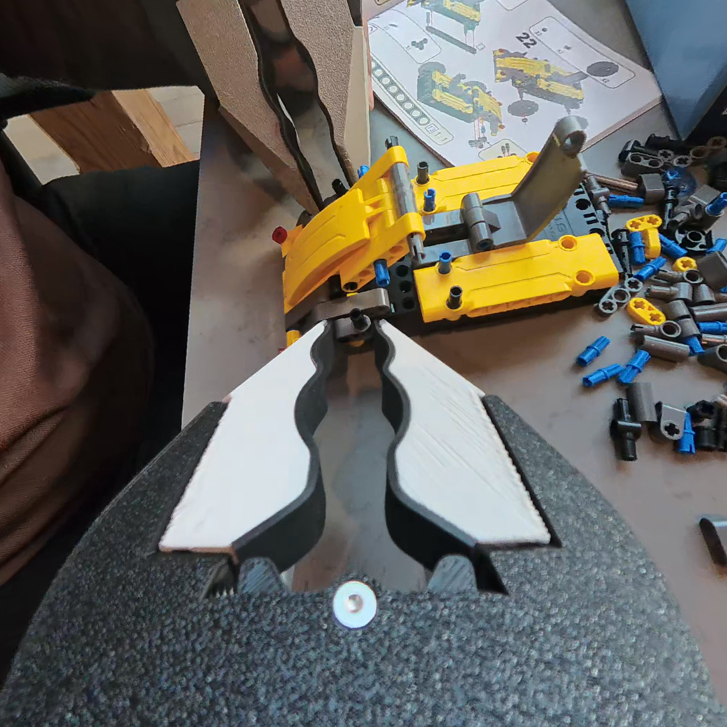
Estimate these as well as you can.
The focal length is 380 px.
<question>Compared to the spot at pixel (718, 111), how much farther from the lens is the spot at pixel (115, 22)?</question>
<answer>Approx. 2.4 inches.</answer>
<question>The spot at pixel (47, 67) — depth?</question>
<answer>Approx. 10.5 inches.</answer>
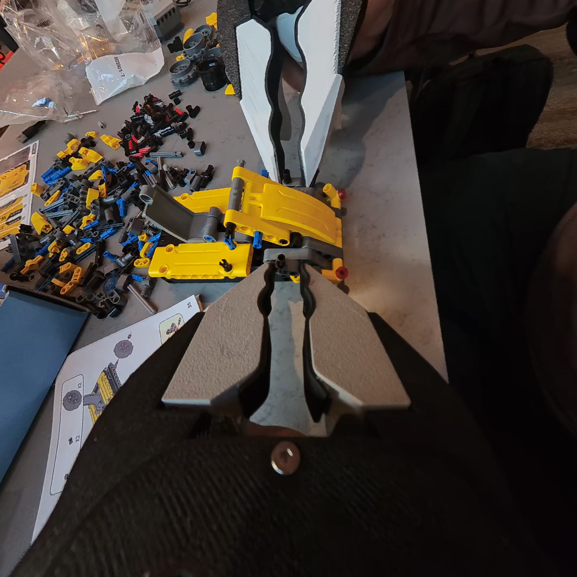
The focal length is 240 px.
<question>Compared to the spot at pixel (305, 252), how much farther from the lens is the spot at pixel (567, 109)?</question>
<answer>Approx. 32.3 inches.</answer>
<question>The spot at pixel (531, 401) — depth?</question>
<answer>Approx. 8.8 inches.</answer>
